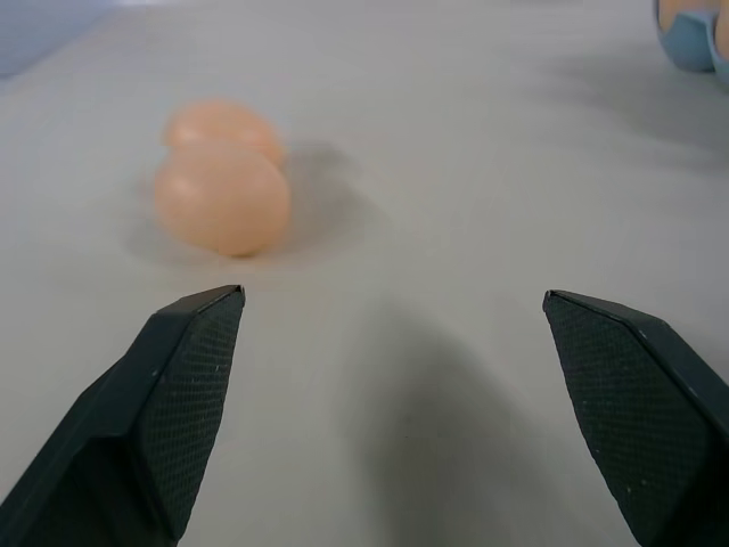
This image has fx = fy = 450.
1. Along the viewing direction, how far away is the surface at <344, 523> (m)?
About 0.098 meters.
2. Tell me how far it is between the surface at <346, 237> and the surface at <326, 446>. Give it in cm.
About 8.6 centimeters.
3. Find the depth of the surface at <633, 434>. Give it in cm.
About 7.1 centimeters.
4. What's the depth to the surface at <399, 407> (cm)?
About 11.8 centimeters.
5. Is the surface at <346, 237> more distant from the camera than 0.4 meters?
No.
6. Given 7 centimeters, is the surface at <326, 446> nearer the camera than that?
No.
